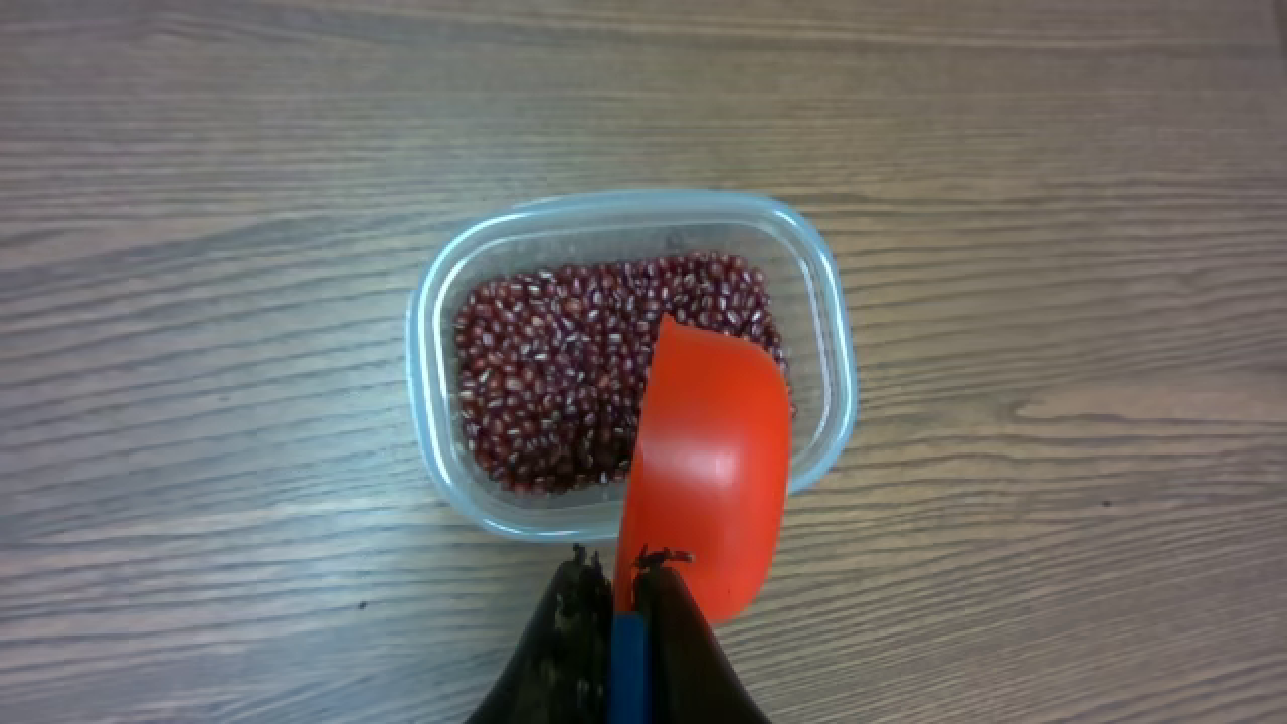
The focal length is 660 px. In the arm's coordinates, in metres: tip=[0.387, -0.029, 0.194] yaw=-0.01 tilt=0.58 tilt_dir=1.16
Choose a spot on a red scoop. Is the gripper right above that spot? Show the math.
Red scoop: at (702, 473)
Spot straight below the gripper: (535, 490)
Error right in the picture ≈ 0.015 m
Error up in the picture ≈ 0.017 m
Picture right, in the arm's axes = (cos(yaw), sin(yaw)) = (cos(-0.01), sin(-0.01)) = (1.000, -0.010)
Picture up, in the arm's axes = (-sin(yaw), cos(yaw)) = (0.010, 1.000)
Move = error right · picture right + error up · picture up = 0.015 · (1.000, -0.010) + 0.017 · (0.010, 1.000) = (0.015, 0.017) m
New position = tip + move = (0.387, -0.029) + (0.015, 0.017) = (0.402, -0.012) m
Distance to move = √(0.015² + 0.017²) = 0.023 m
Lined up (within 0.02 m)? 0.023 ≥ 0.02, so no
